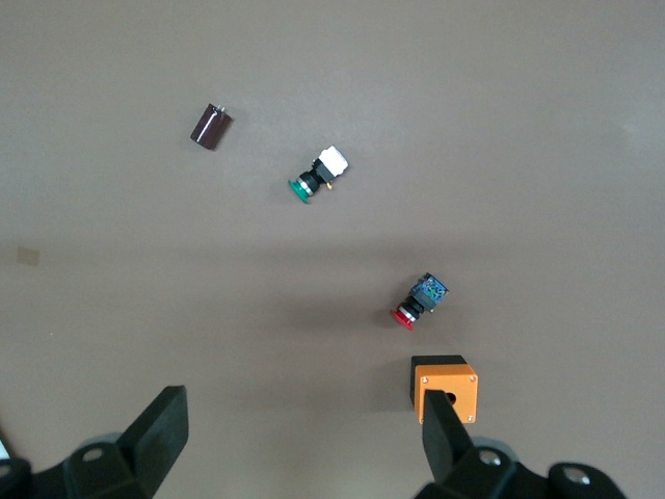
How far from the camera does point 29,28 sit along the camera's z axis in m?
0.507

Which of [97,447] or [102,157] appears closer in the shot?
[97,447]

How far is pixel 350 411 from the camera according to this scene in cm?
60.6

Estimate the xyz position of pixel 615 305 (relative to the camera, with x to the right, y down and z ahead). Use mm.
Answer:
(408, 79, 579)

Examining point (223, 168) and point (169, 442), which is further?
point (223, 168)

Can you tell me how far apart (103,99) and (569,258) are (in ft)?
2.204

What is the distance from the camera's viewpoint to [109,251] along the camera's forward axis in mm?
559

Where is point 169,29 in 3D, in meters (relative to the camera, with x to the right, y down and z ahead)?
(-0.211, -0.283, 0.508)

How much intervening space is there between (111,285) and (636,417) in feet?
2.650

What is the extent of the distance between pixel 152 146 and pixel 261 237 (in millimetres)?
188

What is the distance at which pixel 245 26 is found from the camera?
509 millimetres

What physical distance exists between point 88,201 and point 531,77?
2.021ft

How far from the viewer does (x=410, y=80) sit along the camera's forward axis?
1.714ft

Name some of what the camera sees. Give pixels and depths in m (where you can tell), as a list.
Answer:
- red-capped button [418,301]: 0.556 m
- orange box [446,388]

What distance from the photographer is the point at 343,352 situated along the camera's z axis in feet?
1.933

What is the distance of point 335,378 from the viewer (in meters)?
0.596

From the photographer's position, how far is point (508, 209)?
55.4 cm

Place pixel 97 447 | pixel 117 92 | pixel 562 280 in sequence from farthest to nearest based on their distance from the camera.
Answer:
pixel 562 280 → pixel 117 92 → pixel 97 447
